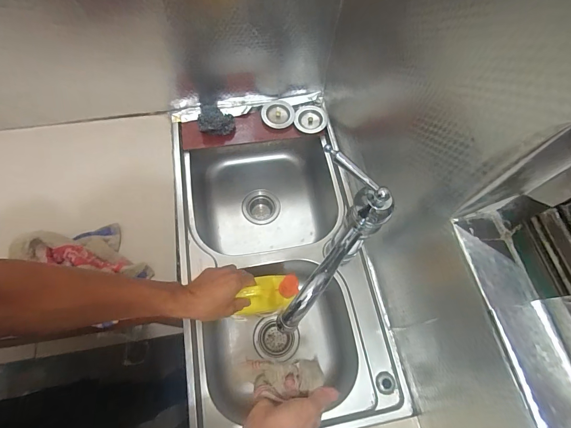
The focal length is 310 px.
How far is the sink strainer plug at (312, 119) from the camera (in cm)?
82.1
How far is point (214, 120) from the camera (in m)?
0.771
